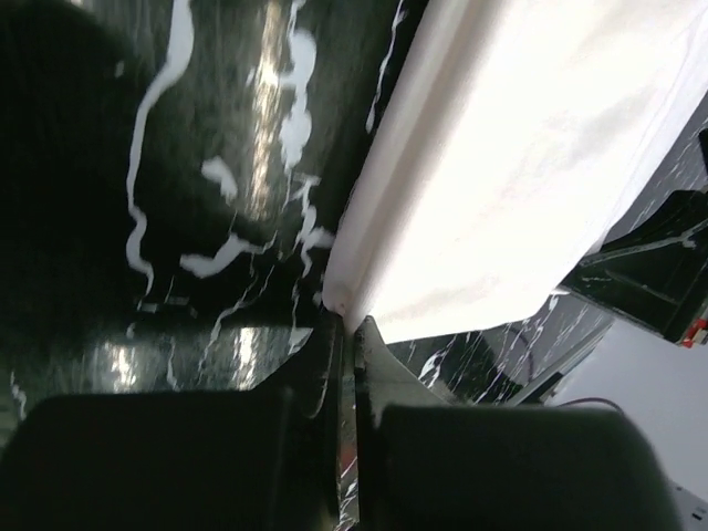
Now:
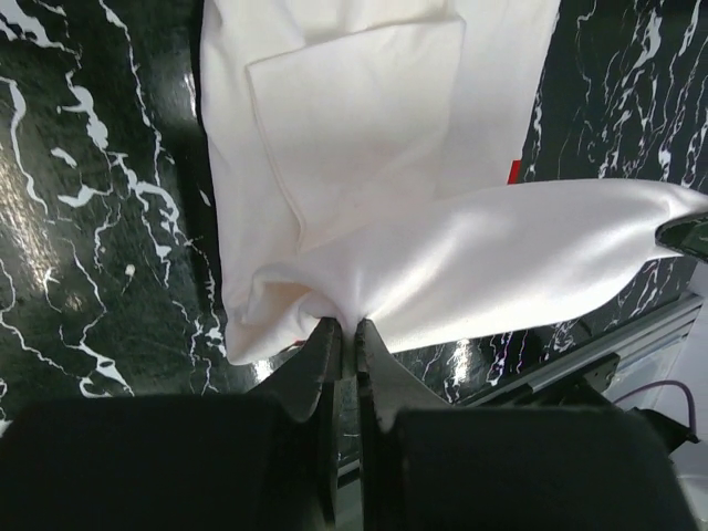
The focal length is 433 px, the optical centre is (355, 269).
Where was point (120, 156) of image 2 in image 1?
[308, 183]
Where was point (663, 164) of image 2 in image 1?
hidden
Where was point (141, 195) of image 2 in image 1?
[308, 251]
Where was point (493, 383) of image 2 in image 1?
hidden
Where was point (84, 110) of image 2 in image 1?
[292, 85]
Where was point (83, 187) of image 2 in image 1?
[230, 239]
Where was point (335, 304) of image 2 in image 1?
moved
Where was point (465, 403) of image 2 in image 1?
on the gripper
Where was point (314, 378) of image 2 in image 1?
on the gripper
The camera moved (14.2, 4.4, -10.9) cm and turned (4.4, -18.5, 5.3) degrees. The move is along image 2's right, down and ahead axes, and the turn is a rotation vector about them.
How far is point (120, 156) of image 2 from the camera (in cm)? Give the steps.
Same point in image 1: (308, 183)
Lens distortion: small
With the camera's turn undone = (308, 183) rotated by (-4.4, 18.5, -5.3) degrees = (443, 215)
Shift in x = 443 - 120 = 323 px
Pixels from centre = 443 - 355 = 88 px
Depth = (focal length * move right - pixels from centre * move ahead) / shift = (433 * 14.2 - 88 * (-10.9)) / 323 = (6148.6 - (-959.2)) / 323 = 7107.8 / 323 = 22.0 cm
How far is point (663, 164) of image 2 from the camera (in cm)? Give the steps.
Same point in image 1: hidden, so can't triangulate
Depth by eye: about 45.6 cm
